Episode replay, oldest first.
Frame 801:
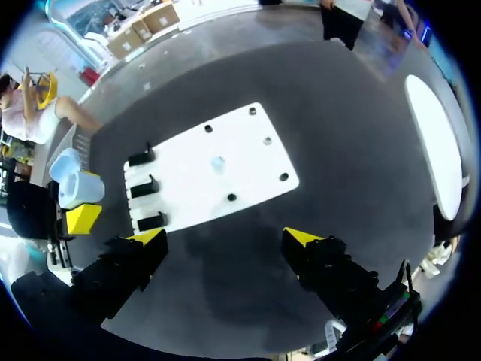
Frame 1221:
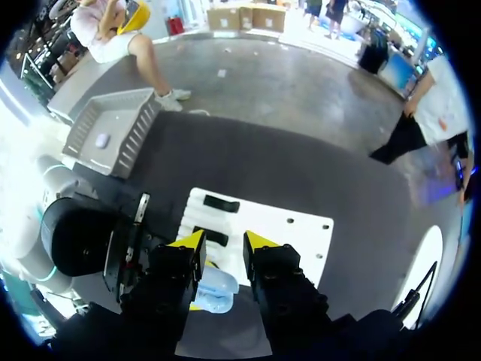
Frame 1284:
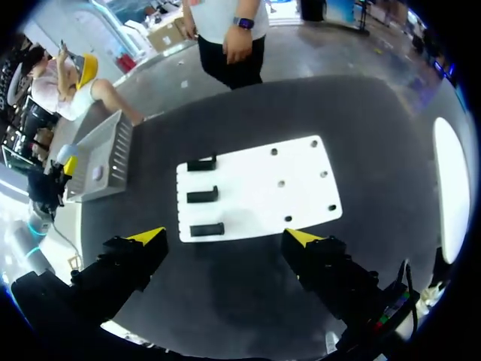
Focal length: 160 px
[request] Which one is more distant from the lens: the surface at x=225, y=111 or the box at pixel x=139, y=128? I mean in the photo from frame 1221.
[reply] The surface at x=225, y=111.
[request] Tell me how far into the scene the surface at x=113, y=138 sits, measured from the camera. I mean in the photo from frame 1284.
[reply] Around 31.9 centimeters.
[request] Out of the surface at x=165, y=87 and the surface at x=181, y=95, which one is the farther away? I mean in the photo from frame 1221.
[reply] The surface at x=181, y=95.
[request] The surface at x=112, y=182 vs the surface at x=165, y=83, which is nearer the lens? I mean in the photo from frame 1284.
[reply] The surface at x=112, y=182.
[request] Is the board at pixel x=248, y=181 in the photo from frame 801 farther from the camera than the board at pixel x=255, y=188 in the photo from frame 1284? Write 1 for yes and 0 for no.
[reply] 0
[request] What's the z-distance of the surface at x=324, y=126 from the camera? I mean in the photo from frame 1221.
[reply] Around 118.4 centimeters.
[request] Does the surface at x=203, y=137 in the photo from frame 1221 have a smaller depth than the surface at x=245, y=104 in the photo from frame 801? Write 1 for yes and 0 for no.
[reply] 0
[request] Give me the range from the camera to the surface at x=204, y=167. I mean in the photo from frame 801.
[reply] Around 24.7 centimeters.
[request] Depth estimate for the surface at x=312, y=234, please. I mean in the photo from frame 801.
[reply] Around 19.8 centimeters.
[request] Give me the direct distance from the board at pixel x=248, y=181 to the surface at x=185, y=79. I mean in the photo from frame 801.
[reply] Around 28.5 centimeters.
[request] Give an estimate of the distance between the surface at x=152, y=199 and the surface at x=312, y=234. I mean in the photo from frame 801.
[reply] Around 26.4 centimeters.
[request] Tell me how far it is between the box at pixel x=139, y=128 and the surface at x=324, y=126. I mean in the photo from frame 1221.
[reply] Around 139.4 centimeters.
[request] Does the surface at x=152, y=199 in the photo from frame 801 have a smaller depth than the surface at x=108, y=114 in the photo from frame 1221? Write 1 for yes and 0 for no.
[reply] 1
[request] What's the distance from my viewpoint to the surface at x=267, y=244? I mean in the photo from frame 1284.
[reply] Around 24.1 centimeters.
